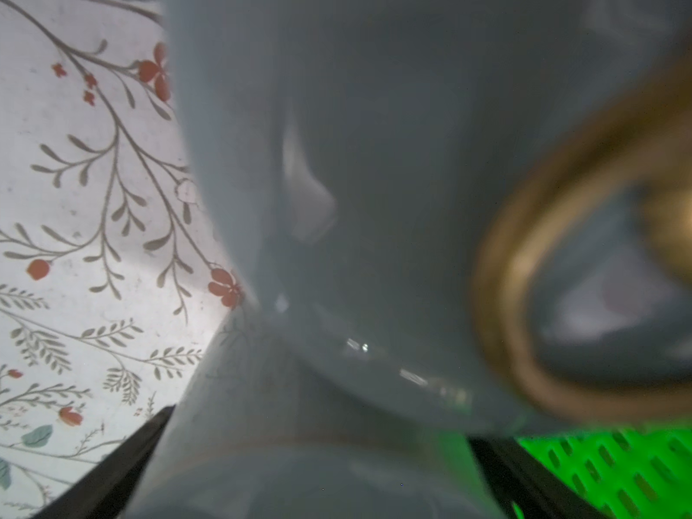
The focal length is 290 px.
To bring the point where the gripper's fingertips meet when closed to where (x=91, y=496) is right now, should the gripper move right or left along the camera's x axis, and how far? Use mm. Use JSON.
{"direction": "left", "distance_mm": 47}

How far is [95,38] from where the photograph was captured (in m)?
0.09

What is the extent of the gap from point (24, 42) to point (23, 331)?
4.44 inches

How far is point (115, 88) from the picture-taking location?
93 millimetres

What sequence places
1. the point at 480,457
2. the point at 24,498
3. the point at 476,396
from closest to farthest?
1. the point at 480,457
2. the point at 476,396
3. the point at 24,498

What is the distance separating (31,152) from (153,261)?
0.05 meters

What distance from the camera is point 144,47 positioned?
0.09m

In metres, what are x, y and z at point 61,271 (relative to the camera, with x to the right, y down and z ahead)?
(-0.120, 0.005, 0.115)

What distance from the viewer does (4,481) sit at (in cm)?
15.9

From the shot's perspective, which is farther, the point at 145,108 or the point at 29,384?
the point at 29,384

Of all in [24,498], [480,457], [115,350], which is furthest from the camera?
[24,498]

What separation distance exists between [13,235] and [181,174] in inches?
2.99

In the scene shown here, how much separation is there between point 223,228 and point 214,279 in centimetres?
2.4

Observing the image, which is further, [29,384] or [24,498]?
[24,498]

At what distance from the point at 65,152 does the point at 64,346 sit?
8.6cm

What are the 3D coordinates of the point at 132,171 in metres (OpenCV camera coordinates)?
(-0.079, -0.031, 0.103)

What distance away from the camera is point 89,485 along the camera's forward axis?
60mm

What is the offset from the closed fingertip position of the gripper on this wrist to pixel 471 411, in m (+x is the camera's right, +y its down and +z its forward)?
(0.049, 0.000, 0.009)

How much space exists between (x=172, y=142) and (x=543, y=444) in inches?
7.02

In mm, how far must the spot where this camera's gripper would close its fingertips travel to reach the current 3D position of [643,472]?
89

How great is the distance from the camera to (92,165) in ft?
0.33

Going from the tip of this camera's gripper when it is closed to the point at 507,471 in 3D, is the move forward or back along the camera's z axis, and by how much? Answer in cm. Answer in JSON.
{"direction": "back", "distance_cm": 2.2}

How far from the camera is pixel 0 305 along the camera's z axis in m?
0.12

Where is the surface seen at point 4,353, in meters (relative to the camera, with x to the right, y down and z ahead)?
(-0.162, 0.042, 0.127)

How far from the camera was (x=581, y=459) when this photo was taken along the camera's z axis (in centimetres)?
10.7

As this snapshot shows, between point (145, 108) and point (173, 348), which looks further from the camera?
point (173, 348)

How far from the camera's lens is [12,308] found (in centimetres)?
11.9
